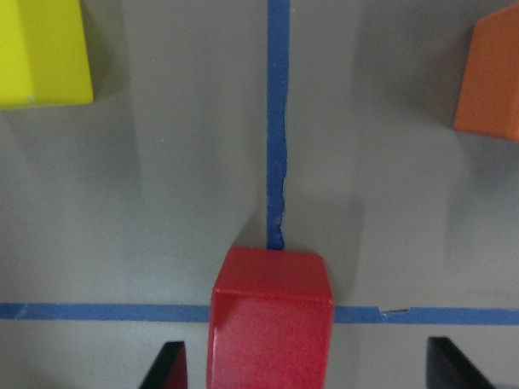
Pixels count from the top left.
Query: How do I reposition the tool tip sideways and up or down so it's aimed at the red block near (271, 310) (centimetres)? Number only. Count right and up as positive.
Result: -1.3, 1.7
Query: Q: in the tool frame, how should the end effector translate to align with the yellow cube (centimetres)? Number only. Count right and up as positive.
Result: -9.8, 11.2
